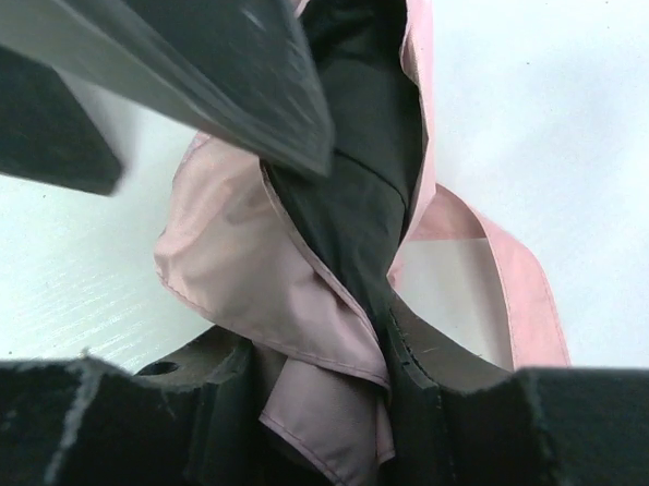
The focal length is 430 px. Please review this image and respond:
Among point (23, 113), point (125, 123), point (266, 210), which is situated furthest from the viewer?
point (125, 123)

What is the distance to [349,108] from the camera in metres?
0.105

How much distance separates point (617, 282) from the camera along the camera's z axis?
7.90 inches

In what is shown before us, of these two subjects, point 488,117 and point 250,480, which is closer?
point 250,480

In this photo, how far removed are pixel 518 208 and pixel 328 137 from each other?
138 mm

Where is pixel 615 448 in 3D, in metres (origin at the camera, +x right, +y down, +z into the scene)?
(0.021, 0.015, 0.030)

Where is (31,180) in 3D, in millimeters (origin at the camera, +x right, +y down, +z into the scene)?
(-93, -20, 134)

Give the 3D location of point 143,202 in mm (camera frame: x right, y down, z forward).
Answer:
(-66, -15, 156)

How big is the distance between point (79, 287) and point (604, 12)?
0.286 metres

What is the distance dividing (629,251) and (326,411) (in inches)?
7.54

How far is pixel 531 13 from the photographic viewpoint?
214 millimetres

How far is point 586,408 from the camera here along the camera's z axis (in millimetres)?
32

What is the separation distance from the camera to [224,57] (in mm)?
67

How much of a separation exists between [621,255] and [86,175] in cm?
23.4

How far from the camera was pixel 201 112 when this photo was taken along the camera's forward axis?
0.065 metres

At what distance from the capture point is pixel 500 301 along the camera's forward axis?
182mm

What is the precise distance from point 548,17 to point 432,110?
0.094 m

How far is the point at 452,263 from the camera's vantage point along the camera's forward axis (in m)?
0.181

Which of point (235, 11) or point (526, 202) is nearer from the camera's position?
point (235, 11)

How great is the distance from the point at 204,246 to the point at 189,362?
0.024m

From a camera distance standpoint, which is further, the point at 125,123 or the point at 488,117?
the point at 488,117

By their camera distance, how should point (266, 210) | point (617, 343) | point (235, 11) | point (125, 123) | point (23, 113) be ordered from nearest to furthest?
point (235, 11) < point (266, 210) < point (23, 113) < point (125, 123) < point (617, 343)

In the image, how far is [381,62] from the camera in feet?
0.364
